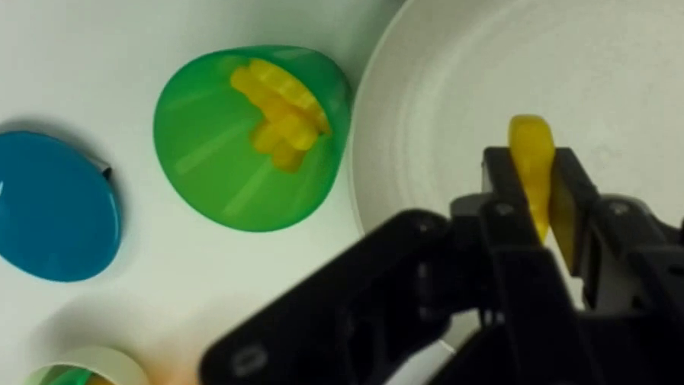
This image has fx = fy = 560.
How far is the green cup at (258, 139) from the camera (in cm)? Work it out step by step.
Real span: about 7.9 cm
Edges: (153, 139), (345, 139)
Span in the image = 345 - 153 = 192 px
Distance from the camera = focal length * real span / span in the image = 560 * 7.9 / 192 = 23.0 cm
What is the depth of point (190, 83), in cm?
23.6
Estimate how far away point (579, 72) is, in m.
0.275
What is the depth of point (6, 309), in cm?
36.7
